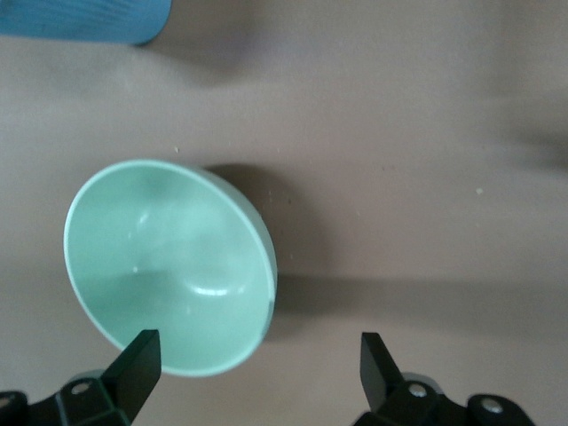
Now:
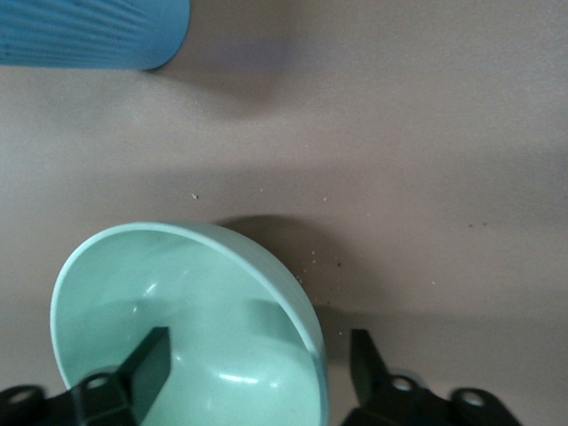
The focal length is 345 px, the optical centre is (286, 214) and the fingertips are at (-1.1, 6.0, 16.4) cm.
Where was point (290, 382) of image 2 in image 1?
[251, 288]
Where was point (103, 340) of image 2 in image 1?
[105, 261]
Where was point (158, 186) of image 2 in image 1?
[146, 141]
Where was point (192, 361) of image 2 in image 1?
[176, 278]
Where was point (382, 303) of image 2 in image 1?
[323, 232]
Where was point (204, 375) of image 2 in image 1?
[185, 290]
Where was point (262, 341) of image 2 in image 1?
[231, 258]
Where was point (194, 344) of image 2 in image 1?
[178, 265]
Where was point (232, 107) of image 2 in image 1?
[206, 77]
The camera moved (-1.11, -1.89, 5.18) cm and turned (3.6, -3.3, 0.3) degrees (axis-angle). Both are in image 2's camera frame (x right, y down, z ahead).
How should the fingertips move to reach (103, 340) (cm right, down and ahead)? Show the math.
Same point in image 1: (105, 261)
Lens distortion: small
Corrected for the turn = (105, 261) rotated by (-3.6, 3.3, -0.3) degrees = (128, 283)
Shift in y = 283 - 340 = -57 px
Pixels from centre = 283 - 214 = 69 px
Depth = (focal length * move down - pixels from centre * move ahead) / shift = (345 * (-1.89) - 69 * 5.18) / (-57) = (-652.05 - 357.42) / (-57) = -1009.47 / (-57) = 17.7 cm
Right of the camera ~ -9.5 cm
Down from the camera ~ 6.6 cm
Offset = (right, down, depth) - fingertips = (-9.5, 6.6, 17.7) - (-1.1, 6.0, 16.4) = (-8.4, 0.6, 1.3) cm
Between the fingers? no
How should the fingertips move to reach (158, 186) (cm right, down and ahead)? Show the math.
Same point in image 1: (146, 141)
Lens distortion: small
Corrected for the turn = (146, 141) rotated by (-3.6, 3.3, -0.3) degrees = (170, 165)
Shift in y = 165 - 186 = -21 px
Pixels from centre = 165 - 214 = -49 px
Depth = (focal length * move down - pixels from centre * move ahead) / shift = (345 * (-1.89) - (-49) * 5.18) / (-21) = (-652.05 - (-253.82)) / (-21) = -398.23 / (-21) = 19.0 cm
Right of the camera = (x - centre x) * depth / focal length = (158 - 286) * 19.0 / 345 = -7.0 cm
Down from the camera = (y - centre y) * depth / focal length = (186 - 214) * 19.0 / 345 = -1.5 cm
Offset = (right, down, depth) - fingertips = (-7.0, -1.5, 19.0) - (-1.1, 6.0, 16.4) = (-5.9, -7.5, 2.6) cm
Between the fingers? no
